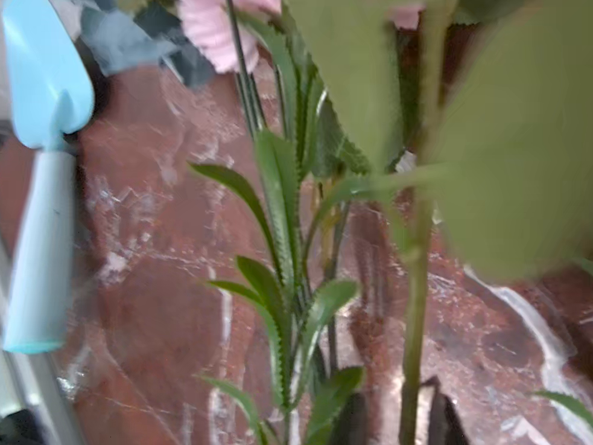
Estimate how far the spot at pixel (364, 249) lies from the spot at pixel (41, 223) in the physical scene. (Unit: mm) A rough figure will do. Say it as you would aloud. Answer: one hundred eighty-six millimetres
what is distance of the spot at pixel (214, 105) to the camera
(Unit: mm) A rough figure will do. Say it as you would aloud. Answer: two hundred twenty-four millimetres
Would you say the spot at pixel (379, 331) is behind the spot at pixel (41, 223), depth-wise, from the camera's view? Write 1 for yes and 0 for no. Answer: 0
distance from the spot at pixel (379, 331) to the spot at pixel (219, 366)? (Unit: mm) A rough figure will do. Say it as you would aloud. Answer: eighty-seven millimetres
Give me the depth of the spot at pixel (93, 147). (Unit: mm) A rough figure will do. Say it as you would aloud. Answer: two hundred seventy-six millimetres
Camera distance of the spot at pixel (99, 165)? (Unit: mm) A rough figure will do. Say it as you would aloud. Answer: two hundred seventy-three millimetres
